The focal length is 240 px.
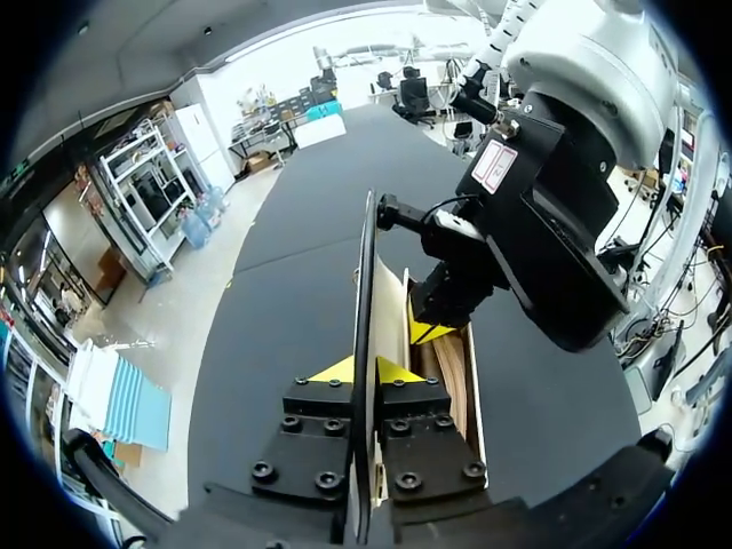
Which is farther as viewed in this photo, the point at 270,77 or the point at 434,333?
the point at 270,77

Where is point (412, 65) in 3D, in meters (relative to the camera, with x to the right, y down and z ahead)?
(0.901, -3.999, 3.362)

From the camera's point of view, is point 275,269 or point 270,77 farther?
point 270,77

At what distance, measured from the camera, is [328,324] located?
0.376 metres

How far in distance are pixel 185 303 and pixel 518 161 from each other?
266.5 centimetres

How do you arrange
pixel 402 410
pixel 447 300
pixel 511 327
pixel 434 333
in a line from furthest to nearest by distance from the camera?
1. pixel 511 327
2. pixel 434 333
3. pixel 447 300
4. pixel 402 410

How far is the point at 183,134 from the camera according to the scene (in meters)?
2.826

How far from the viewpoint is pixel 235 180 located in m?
4.368

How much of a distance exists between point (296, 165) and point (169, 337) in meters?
1.975

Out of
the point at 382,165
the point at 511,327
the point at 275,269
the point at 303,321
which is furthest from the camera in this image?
the point at 382,165

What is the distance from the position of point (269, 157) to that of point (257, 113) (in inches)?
44.94

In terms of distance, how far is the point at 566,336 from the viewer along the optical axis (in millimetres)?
63

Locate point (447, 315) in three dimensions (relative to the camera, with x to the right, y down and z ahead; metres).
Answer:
(0.060, 0.032, 0.169)

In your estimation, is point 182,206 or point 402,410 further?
point 182,206

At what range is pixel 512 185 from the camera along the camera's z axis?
86 mm

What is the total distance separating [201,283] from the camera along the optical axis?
6.867ft

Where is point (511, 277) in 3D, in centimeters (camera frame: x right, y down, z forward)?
(5.7, 0.2, 8.2)

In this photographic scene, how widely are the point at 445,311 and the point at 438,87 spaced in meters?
5.264

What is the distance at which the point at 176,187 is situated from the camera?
2802 millimetres

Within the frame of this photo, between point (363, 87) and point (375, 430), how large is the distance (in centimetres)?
543.2

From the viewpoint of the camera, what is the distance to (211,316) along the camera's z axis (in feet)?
5.585

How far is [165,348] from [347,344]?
2277mm

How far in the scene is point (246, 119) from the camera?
4.136 m
